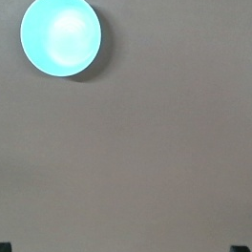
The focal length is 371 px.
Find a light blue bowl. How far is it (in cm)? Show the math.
Position in the image: (61, 34)
Edges: (20, 34), (101, 34)
Apparent span = 101 - 20 = 81 px
Actual span ~ 11.9 cm
Distance = focal length * actual span / apparent span = 371 * 11.9 / 81 = 54.5 cm
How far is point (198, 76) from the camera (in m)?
0.566
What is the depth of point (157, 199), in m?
0.602
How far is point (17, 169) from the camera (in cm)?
61.8
